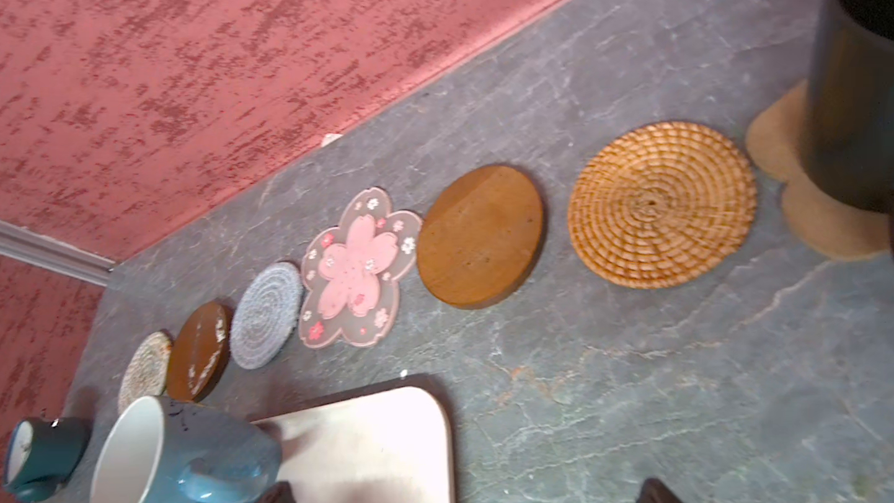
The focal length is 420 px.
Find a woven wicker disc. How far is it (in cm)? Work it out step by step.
Pixel: (662, 204)
Edges: (633, 131), (689, 280)
Span in the image = √((689 - 633)² + (280 - 131)²) = 159 px
Physical span ≈ 10.4 cm
Depth = focal length × physical span / span in the image = 420 × 10.4 / 159 = 27.5 cm
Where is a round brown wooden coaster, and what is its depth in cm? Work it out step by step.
Pixel: (485, 222)
Edges: (453, 306), (509, 167)
Span in the image = √((509 - 453)² + (306 - 167)²) = 150 px
Physical span ≈ 11.0 cm
Depth = focal length × physical span / span in the image = 420 × 11.0 / 150 = 30.8 cm
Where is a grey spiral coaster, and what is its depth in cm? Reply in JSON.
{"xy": [265, 315], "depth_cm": 43.4}
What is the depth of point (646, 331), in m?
0.242
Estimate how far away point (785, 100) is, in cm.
24.0
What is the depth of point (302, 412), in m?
0.355
